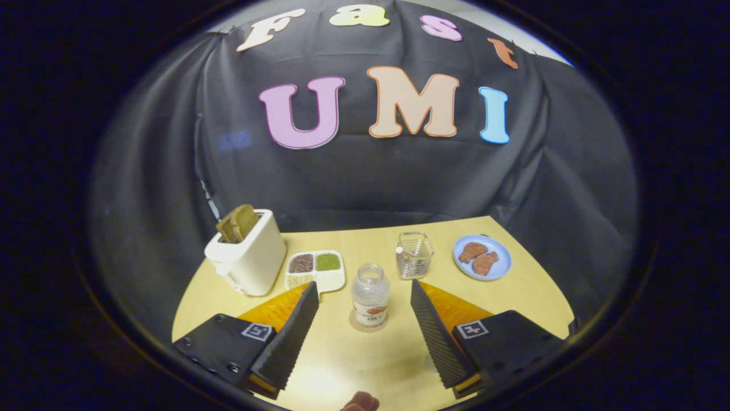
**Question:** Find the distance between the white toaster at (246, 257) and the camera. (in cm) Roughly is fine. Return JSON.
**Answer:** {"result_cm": 31}

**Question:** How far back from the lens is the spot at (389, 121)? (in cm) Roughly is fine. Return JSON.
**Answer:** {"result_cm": 56}

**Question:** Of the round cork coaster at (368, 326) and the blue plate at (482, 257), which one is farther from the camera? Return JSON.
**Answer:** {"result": "blue plate"}

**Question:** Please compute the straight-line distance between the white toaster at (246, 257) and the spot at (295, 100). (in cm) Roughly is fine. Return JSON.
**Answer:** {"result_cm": 57}

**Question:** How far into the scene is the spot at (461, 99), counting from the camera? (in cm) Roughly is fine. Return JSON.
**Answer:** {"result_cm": 53}

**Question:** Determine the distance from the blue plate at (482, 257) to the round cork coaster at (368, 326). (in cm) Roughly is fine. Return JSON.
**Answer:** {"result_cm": 38}

